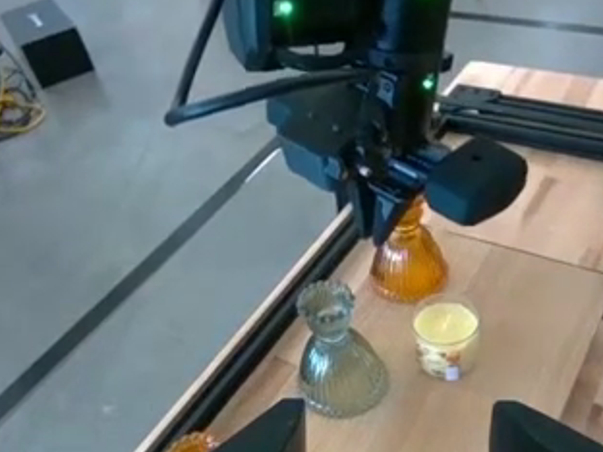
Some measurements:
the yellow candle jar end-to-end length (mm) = 63
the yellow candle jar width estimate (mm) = 44
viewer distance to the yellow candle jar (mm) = 462
